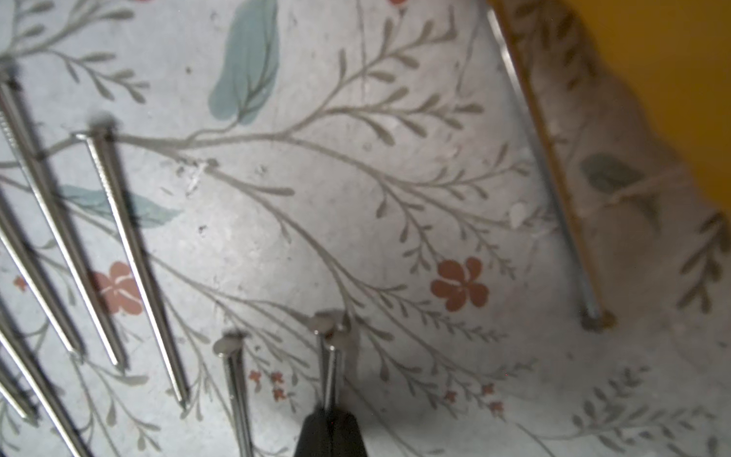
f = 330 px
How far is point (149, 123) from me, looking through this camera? 7 centimetres
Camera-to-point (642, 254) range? 8 centimetres
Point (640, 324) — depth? 9 centimetres
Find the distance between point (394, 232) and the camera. 8 centimetres
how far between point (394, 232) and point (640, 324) 7 centimetres
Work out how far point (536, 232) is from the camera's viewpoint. 8 centimetres
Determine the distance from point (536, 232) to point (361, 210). 4 centimetres
